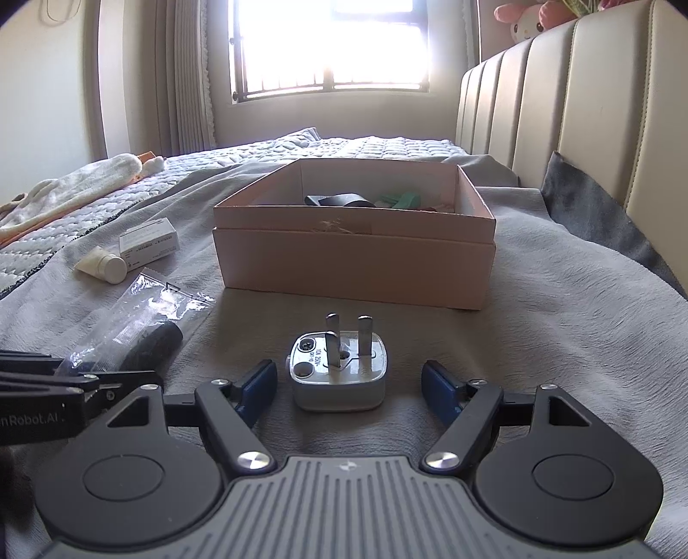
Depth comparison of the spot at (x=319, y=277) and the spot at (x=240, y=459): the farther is the spot at (x=319, y=277).
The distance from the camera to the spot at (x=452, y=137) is 188 cm.
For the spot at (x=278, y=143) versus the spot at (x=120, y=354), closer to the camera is the spot at (x=120, y=354).
